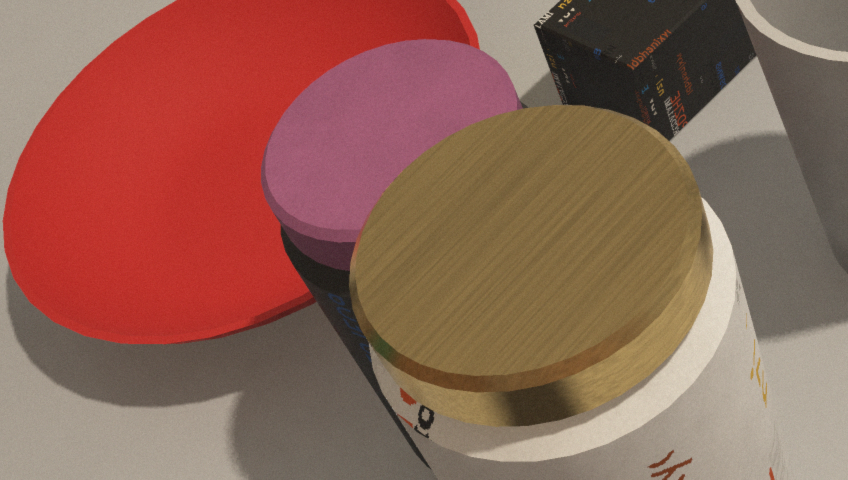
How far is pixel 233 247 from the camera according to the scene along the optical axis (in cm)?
48.3

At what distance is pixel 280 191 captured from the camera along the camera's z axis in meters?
0.32

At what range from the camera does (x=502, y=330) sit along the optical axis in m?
0.24

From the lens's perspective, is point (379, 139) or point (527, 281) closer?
point (527, 281)

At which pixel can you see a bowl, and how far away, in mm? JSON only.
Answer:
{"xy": [180, 166], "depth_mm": 521}

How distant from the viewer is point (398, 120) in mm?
326

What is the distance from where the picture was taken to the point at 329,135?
0.33 m

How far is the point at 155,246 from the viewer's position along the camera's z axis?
0.50 metres

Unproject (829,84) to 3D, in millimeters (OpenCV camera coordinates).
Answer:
(93, -36, 316)

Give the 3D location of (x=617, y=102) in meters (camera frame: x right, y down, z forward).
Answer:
(0.062, -0.044, 0.445)

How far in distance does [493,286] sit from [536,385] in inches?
0.88

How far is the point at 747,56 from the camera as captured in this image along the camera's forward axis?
459 mm

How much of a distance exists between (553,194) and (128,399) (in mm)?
248

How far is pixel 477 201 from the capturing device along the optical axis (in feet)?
0.84

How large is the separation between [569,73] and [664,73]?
36 mm

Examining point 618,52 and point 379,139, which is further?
point 618,52

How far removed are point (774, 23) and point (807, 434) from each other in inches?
4.30

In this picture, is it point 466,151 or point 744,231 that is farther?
point 744,231
